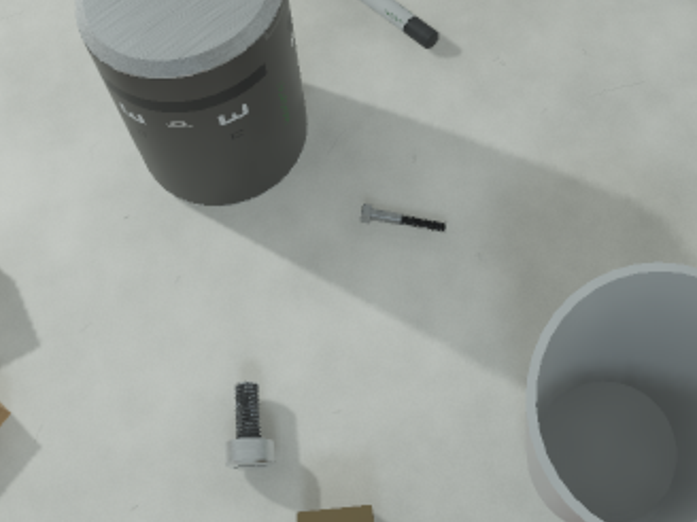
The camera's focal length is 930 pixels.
estimated depth of the can at (198,54)	30 centimeters
the spot at pixel (438,300) camera distance	38 centimeters
depth reading for the spot at pixel (166,168)	37 centimeters
estimated depth of the bolt at (398,219)	38 centimeters
the cup at (664,410) depth value	35 centimeters
